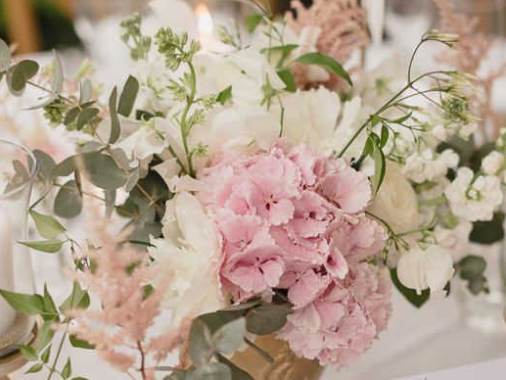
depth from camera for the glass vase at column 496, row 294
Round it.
1.3 meters
